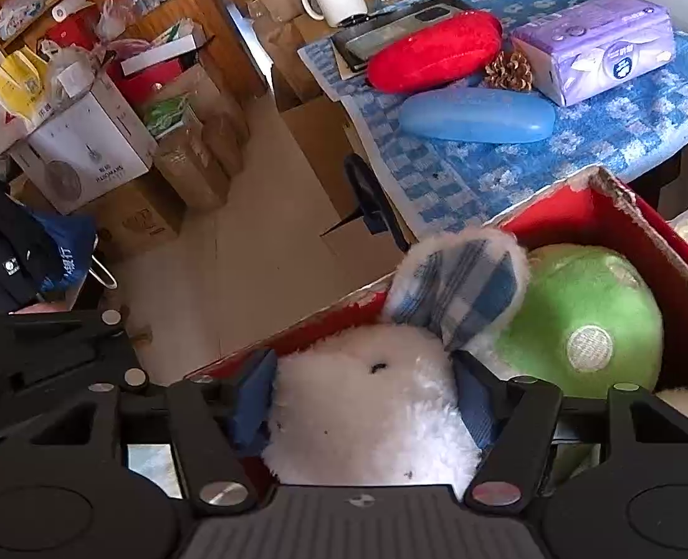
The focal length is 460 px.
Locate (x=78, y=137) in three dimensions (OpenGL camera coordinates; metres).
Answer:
(-1.027, 0.522, -1.513)

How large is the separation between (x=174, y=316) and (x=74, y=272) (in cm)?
41.7

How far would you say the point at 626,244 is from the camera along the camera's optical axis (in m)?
0.150

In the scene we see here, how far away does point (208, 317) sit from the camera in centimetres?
145.2

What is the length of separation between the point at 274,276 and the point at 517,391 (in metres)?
1.381

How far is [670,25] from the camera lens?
324mm

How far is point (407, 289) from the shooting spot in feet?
0.488

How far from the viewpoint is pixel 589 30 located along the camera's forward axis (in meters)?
0.340

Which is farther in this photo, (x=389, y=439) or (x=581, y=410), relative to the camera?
(x=389, y=439)

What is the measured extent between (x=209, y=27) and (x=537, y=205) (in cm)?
238.0

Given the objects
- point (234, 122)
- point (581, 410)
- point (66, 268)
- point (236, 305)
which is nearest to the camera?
point (581, 410)

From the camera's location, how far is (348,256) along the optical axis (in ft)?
4.395

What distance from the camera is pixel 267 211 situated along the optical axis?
167.1 cm

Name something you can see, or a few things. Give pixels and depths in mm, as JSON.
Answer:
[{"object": "blue checked cloth", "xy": [582, 140], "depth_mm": 355}, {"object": "blue case", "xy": [477, 115], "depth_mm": 384}, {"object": "white bunny", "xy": [364, 420], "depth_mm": 112}, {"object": "red case", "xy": [433, 53], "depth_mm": 441}, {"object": "purple tissue pack", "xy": [601, 47], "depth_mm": 339}, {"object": "green plush", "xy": [582, 327], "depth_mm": 130}]

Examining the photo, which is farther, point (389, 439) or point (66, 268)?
point (66, 268)

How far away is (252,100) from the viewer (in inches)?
93.16

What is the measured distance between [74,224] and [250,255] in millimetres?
602

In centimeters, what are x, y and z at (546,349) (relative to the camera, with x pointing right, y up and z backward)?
(6.3, -2.3, -13.6)
